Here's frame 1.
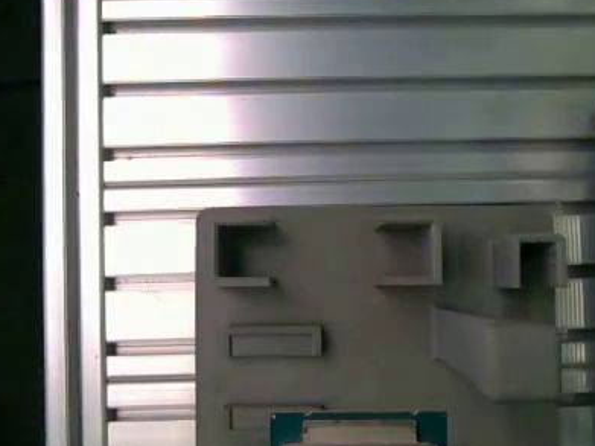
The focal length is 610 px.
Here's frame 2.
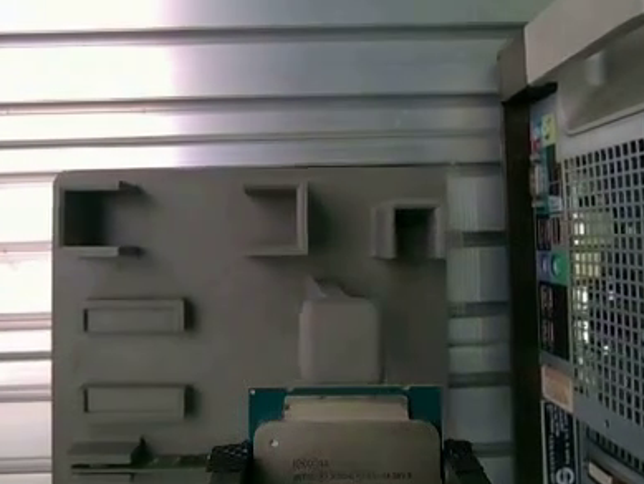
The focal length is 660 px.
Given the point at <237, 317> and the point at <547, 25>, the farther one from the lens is the point at <237, 317>.
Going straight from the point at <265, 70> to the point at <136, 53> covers 0.074 m.
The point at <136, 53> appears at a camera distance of 0.367 m.
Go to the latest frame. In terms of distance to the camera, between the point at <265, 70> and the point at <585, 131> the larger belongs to the point at <265, 70>.
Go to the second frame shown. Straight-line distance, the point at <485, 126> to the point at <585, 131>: 0.086 m.
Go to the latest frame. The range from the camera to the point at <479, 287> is 0.377 m.
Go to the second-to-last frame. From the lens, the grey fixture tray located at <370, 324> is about 0.361 m away.
